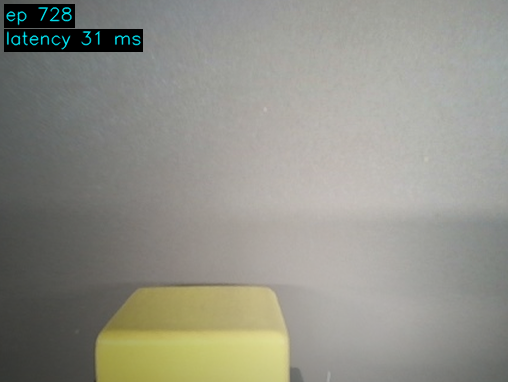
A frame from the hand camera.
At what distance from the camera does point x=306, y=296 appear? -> about 177mm
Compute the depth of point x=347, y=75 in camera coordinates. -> about 171mm
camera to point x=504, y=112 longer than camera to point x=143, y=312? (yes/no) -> yes
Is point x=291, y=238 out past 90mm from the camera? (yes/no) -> yes
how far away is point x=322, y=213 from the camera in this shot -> about 175mm
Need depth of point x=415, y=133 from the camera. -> about 172mm
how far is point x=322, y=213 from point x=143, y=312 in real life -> about 75mm
